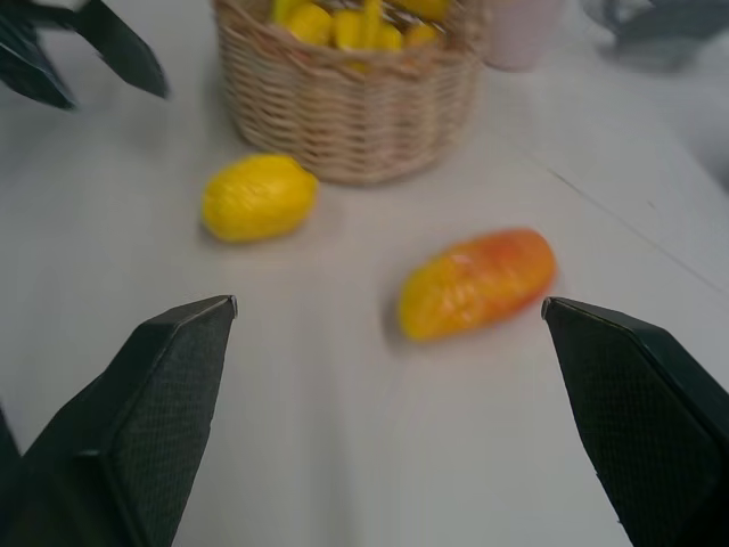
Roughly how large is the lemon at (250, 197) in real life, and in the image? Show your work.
Physical size ~ 6.9 cm
Opposite edges: (203, 197), (314, 197)
Size in the image = 314 - 203 = 111 px
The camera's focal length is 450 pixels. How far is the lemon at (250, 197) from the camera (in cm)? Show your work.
Depth = focal length * physical size / size in the image = 450 * 6.9 / 111 = 28.0 cm
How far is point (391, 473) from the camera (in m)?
0.23
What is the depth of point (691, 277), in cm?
33.3
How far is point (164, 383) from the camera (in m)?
0.07
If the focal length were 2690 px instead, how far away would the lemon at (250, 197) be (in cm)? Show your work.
Depth = focal length * physical size / size in the image = 2690 * 6.9 / 111 = 167.2 cm
